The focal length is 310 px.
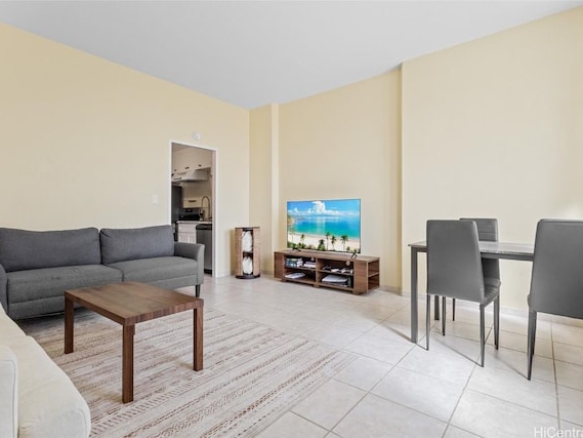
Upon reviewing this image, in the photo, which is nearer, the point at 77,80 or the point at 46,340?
the point at 46,340

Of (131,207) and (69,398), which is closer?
(69,398)

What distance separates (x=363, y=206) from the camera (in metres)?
4.29

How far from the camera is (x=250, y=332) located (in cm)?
264

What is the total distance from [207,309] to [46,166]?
2.29 metres

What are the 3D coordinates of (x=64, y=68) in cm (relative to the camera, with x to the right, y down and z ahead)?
(-251, -166, 338)

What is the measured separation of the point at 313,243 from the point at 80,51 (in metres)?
3.69

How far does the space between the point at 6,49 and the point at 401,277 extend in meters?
4.93

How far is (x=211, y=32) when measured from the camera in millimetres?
3117

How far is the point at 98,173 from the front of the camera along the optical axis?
367 centimetres

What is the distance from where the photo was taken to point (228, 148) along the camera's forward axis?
5182mm

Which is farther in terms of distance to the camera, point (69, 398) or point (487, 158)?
point (487, 158)

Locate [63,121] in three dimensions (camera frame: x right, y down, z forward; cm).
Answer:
(-252, -108, 339)

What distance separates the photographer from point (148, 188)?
13.6ft

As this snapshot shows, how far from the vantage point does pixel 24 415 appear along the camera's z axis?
0.90m

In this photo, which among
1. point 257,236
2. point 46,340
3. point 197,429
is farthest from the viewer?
point 257,236

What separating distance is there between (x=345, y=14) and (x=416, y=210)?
223cm

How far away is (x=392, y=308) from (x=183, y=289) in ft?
8.98

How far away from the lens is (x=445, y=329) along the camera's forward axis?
8.79ft

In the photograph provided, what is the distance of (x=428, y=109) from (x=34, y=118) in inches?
170

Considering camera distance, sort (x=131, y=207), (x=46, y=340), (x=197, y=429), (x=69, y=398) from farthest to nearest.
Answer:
(x=131, y=207) > (x=46, y=340) > (x=197, y=429) > (x=69, y=398)

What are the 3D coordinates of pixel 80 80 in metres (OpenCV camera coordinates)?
(-2.42, -1.58, 3.51)

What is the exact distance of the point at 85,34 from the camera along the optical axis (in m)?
3.14
